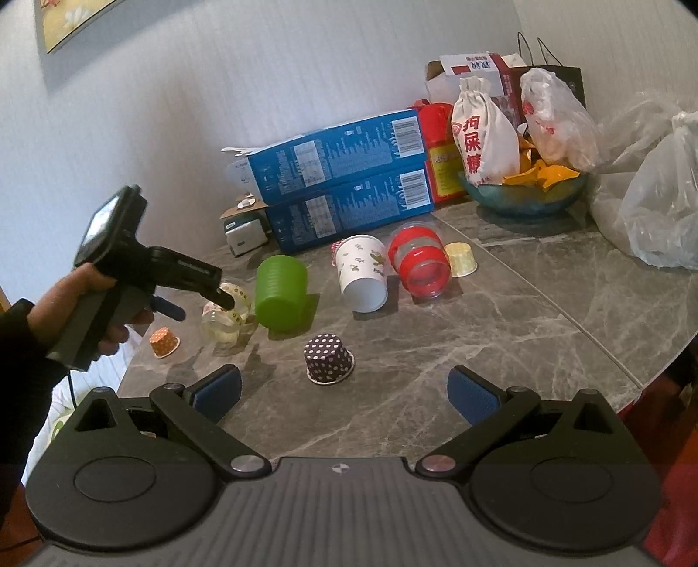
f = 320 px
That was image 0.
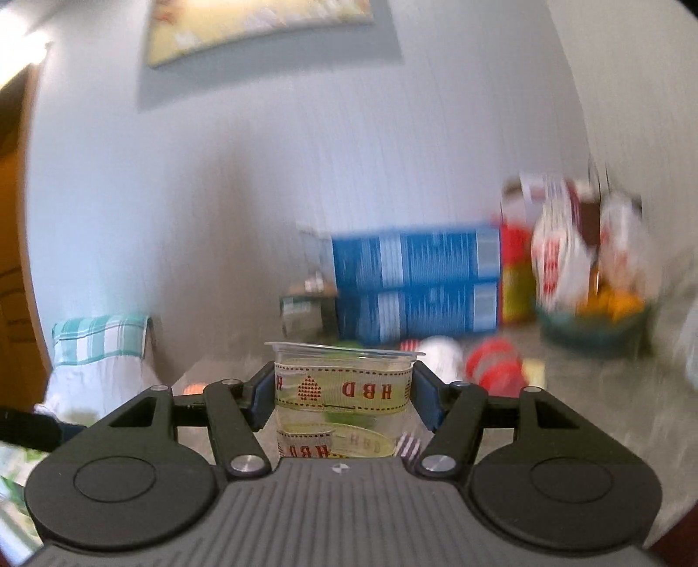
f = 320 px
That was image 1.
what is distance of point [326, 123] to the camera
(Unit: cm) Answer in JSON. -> {"estimate_cm": 76.6}
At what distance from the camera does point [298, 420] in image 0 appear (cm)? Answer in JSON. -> {"estimate_cm": 27.5}
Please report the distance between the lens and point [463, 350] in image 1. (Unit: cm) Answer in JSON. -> {"estimate_cm": 52.1}
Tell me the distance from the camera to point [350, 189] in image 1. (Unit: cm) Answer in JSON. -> {"estimate_cm": 79.7}
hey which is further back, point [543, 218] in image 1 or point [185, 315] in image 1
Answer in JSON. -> {"estimate": "point [185, 315] in image 1"}
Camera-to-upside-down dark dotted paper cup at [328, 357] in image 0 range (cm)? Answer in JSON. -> {"estimate_cm": 29.4}
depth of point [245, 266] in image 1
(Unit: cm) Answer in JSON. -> {"estimate_cm": 82.4}
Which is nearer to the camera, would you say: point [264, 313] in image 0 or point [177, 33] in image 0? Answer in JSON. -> {"estimate": "point [264, 313] in image 0"}
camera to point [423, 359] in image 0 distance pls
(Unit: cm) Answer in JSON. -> {"estimate_cm": 29.4}
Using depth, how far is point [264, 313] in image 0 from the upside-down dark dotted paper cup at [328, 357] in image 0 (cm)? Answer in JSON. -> {"estimate_cm": 12.4}
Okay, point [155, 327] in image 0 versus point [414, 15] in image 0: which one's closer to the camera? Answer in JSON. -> {"estimate": "point [155, 327] in image 0"}
